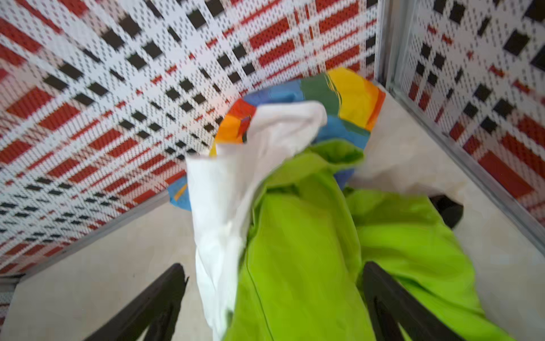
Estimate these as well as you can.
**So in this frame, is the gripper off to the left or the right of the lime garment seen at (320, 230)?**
left

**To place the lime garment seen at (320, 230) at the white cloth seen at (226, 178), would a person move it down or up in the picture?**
up

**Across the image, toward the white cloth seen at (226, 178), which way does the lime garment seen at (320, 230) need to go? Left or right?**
left

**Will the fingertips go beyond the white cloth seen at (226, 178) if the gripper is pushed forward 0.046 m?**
no

